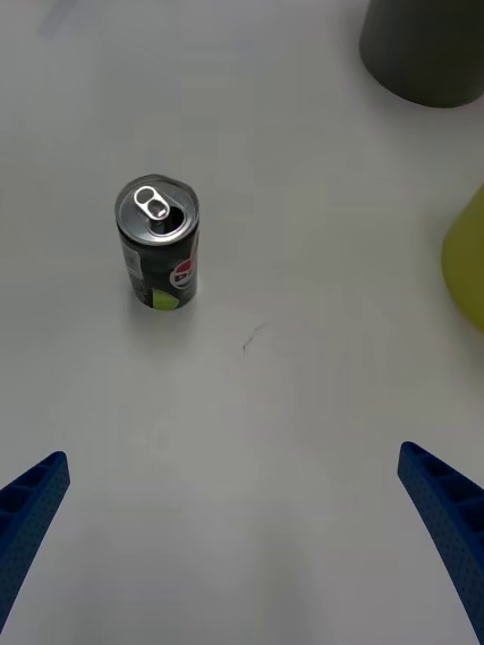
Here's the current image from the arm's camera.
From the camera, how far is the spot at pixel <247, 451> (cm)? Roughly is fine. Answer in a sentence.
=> The spot at pixel <247, 451> sits about 32 centimeters away.
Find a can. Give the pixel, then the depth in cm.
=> <158, 244>, 27 centimeters
